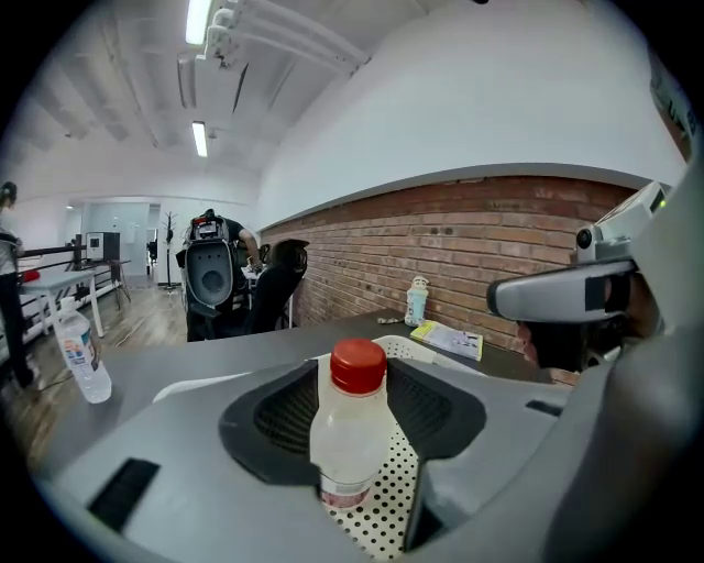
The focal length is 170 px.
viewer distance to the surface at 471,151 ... 46 cm
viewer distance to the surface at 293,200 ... 177 cm
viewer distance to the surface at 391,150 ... 74 cm
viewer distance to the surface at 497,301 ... 9 cm
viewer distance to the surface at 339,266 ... 131 cm
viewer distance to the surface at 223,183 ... 314 cm
